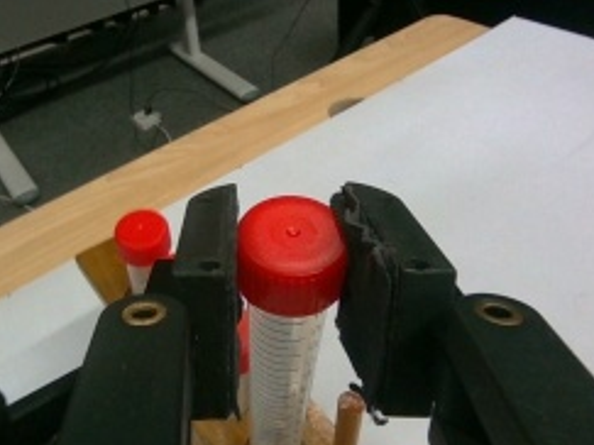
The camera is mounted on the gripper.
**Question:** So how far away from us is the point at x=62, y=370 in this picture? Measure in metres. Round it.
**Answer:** About 0.30 m.

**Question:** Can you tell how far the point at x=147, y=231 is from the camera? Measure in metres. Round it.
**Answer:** About 0.20 m.

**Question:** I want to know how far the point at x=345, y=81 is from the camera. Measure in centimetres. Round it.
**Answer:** About 57 cm.

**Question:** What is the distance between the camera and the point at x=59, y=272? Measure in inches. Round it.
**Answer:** About 14 in.

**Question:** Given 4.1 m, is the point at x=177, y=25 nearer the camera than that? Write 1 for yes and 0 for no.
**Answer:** 1

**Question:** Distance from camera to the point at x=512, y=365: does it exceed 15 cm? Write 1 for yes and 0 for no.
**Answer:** 0

